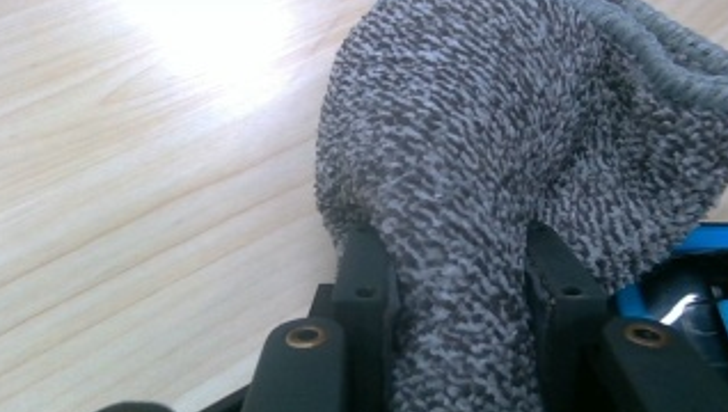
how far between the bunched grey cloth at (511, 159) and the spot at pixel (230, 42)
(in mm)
138 millimetres
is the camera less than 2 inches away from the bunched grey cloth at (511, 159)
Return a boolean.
false
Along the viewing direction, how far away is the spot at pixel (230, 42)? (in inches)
7.6 inches
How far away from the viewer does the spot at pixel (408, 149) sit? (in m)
0.089 metres
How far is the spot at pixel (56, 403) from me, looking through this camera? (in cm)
12.0 centimetres
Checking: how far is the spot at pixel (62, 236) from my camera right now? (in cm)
14.5 centimetres
